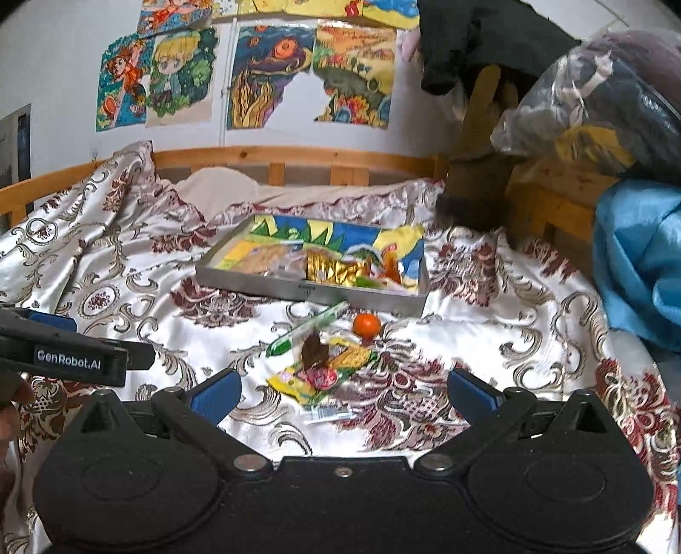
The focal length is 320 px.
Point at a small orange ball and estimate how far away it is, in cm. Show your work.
Location: (365, 326)
Edge pixels: (354, 319), (379, 332)
Span in the image = sqrt((379 - 354)**2 + (332 - 319)**2) = 28 px
Physical span ~ 3.4 cm
Distance from the camera = focal length * physical span / span in the image = 320 * 3.4 / 28 = 38.9 cm
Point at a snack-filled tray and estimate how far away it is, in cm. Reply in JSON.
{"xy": [374, 268], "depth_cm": 48.2}
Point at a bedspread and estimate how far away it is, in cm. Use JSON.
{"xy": [107, 256], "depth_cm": 44.7}
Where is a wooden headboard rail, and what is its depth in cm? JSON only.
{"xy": [351, 166], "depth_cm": 92.7}
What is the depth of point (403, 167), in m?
0.938
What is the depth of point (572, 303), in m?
0.320
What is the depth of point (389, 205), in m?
0.804
